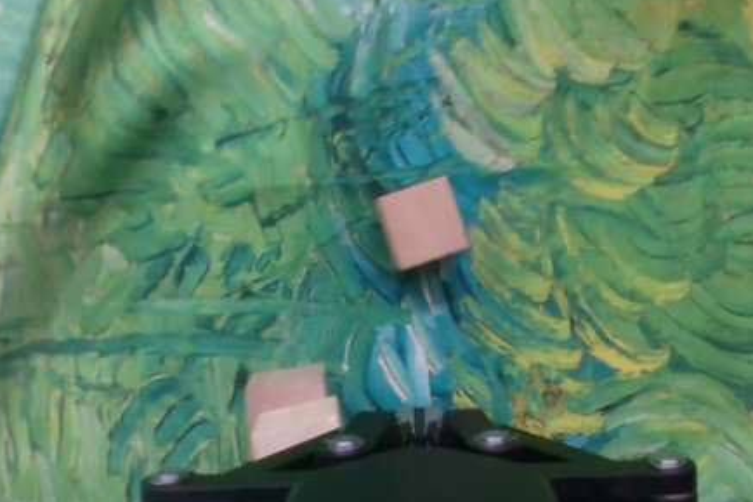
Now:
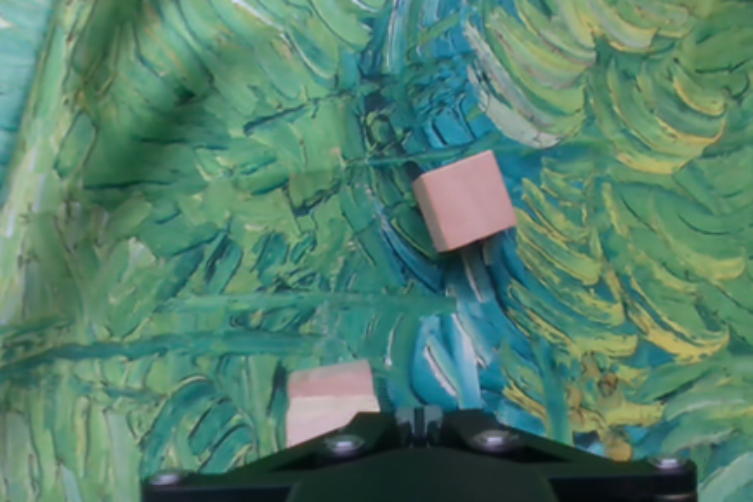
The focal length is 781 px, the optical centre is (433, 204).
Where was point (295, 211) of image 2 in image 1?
[262, 223]
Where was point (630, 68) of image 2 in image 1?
[588, 99]
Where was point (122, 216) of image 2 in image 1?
[97, 223]
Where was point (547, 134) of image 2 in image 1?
[505, 158]
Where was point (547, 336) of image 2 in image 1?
[496, 347]
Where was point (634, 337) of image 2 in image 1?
[579, 352]
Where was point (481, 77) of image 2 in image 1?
[445, 102]
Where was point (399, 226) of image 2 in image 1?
[361, 240]
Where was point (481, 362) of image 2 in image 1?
[432, 370]
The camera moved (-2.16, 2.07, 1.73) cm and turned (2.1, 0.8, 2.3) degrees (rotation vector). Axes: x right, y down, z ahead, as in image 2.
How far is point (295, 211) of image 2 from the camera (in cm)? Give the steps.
Match in image 1: (262, 223)
Lens distortion: small
With the camera's turn undone = (262, 223) rotated by (-2.1, -0.8, -2.3) degrees = (252, 259)
Disparity in y = 259 - 211 = 48 px
Pixels from centre = 259 - 204 = 55 px
Depth = (focal length × move down - pixels from centre × move ahead) / disparity = (781 × 2.07 - 55 × 1.73) / 48 = (1616.67 - 95.15) / 48 = 1521.52 / 48 = 31.7 cm
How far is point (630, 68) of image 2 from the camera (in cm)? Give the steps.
Match in image 1: (588, 99)
Lens distortion: small
With the camera's turn undone = (588, 99) rotated by (-2.1, -0.8, -2.3) degrees = (572, 122)
Disparity in x = 572 - 630 = -58 px
Pixels from centre = 572 - 433 = 139 px
Depth = (focal length × move right - pixels from centre × move ahead) / disparity = (781 × (-2.16) - 139 × 1.73) / (-58) = (-1686.96 - 240.47) / (-58) = -1927.43 / (-58) = 33.2 cm
